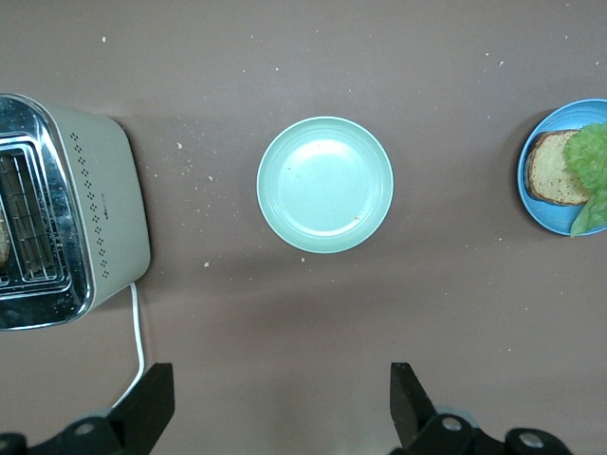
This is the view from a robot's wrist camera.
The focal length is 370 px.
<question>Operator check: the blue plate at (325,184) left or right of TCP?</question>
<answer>right</answer>
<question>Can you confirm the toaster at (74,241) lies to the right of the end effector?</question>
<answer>no</answer>
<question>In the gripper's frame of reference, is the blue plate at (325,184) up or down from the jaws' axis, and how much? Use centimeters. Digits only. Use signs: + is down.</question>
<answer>-9.8</answer>
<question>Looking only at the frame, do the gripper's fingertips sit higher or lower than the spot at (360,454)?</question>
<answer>higher</answer>
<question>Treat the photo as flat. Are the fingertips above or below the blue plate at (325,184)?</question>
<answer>below</answer>
